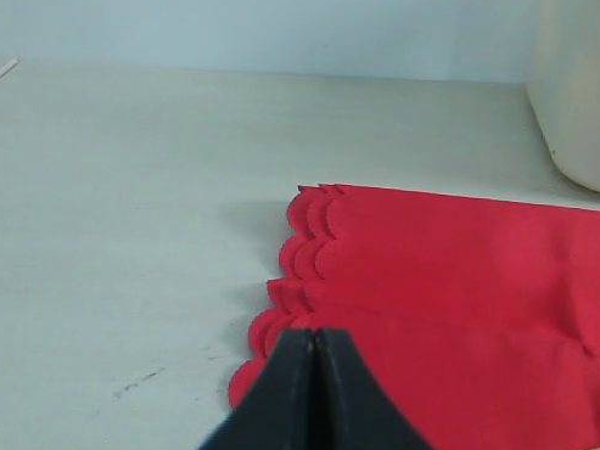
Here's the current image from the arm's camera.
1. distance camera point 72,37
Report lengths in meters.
0.694 m
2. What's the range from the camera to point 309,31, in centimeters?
64.8 cm
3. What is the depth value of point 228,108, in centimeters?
60.8 cm
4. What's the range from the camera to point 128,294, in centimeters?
39.0 cm
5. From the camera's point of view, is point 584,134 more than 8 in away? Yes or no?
yes
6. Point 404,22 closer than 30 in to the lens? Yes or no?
yes
